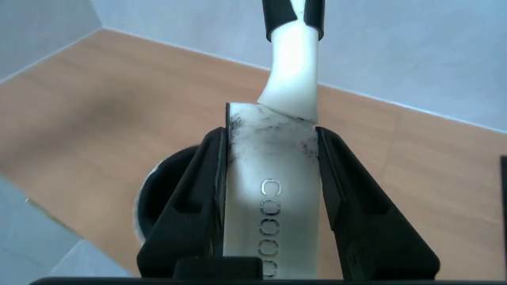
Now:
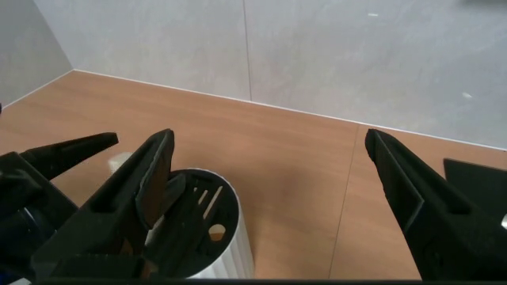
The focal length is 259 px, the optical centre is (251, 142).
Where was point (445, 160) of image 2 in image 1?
[502, 158]
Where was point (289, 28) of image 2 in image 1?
out of view
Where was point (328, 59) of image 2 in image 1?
[379, 30]
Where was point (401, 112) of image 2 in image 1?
[456, 98]
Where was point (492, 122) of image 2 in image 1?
out of view
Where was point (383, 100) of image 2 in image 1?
[437, 82]
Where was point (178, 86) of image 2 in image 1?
[207, 51]
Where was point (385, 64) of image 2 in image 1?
[448, 40]
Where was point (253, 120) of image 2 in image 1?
hidden
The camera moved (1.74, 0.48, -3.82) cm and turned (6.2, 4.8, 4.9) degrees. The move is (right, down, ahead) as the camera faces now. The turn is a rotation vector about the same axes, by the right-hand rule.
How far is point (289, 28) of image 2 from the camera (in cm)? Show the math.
In image 1: out of view, so can't triangulate
Depth ≈ 57.8 cm
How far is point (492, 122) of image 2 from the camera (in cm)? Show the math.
In image 1: out of view, so can't triangulate
Depth ≈ 55.0 cm
